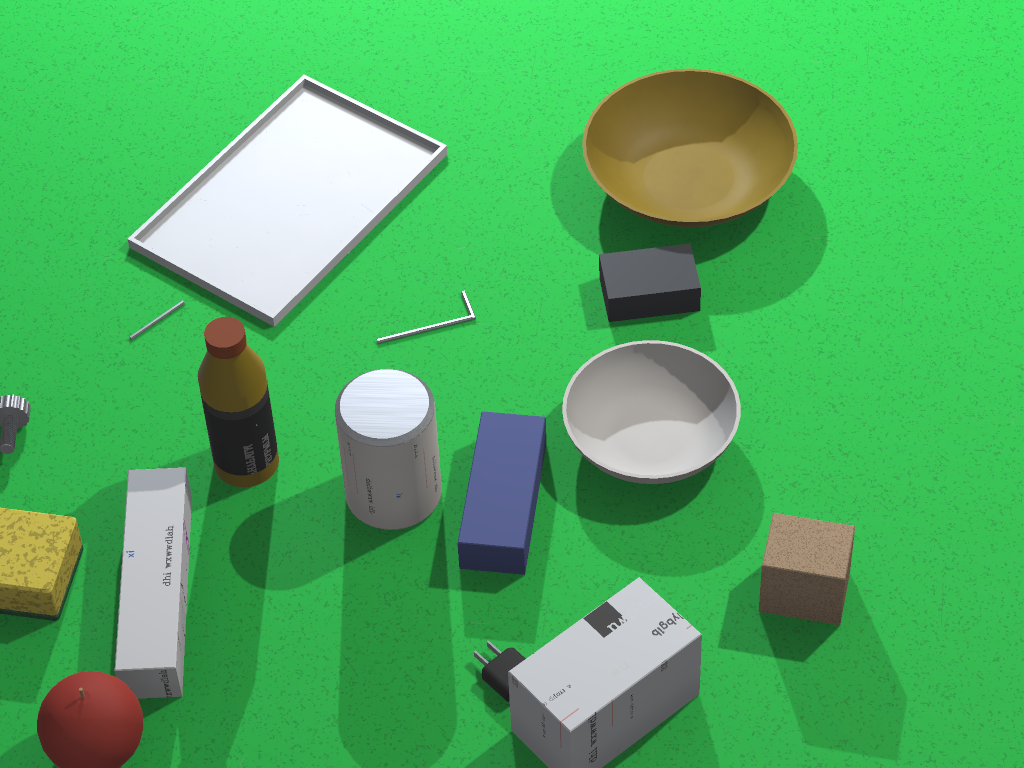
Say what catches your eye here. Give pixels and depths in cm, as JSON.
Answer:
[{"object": "bottle", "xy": [237, 406], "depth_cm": 202.5}]

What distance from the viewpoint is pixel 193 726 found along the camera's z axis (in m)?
1.962

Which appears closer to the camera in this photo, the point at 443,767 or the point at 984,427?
the point at 443,767

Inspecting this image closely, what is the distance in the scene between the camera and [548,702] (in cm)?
187.5

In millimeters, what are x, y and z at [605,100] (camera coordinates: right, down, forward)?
(79, -239, 2297)

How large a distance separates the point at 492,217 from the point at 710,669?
48.2 cm

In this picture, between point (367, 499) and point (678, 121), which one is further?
point (678, 121)

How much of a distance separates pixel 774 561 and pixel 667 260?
331 millimetres

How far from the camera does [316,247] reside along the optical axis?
2.254 metres

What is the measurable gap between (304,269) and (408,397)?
10.58 inches

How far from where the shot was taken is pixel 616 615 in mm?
1919

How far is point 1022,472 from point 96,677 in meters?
0.718

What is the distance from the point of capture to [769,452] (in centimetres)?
210.6

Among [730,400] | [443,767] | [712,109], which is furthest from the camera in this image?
[712,109]

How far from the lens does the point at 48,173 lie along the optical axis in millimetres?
2323

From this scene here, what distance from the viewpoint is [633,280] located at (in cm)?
218.7

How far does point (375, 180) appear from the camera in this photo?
2.302 metres

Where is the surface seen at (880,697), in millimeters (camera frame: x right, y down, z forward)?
(265, 226, 1961)
